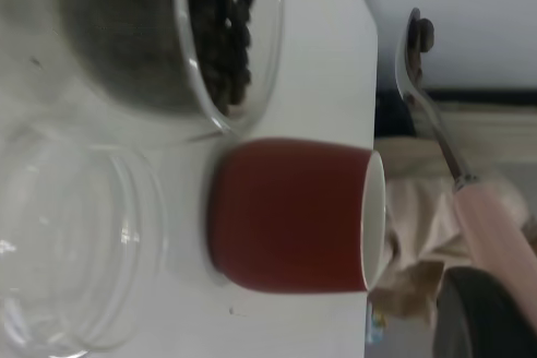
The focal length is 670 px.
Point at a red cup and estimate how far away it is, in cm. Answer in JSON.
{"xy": [296, 214], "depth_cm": 35.3}
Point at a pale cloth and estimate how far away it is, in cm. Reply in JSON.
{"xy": [425, 241], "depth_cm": 111.0}
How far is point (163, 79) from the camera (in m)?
0.180
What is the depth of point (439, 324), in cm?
13.0
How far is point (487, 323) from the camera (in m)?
0.102
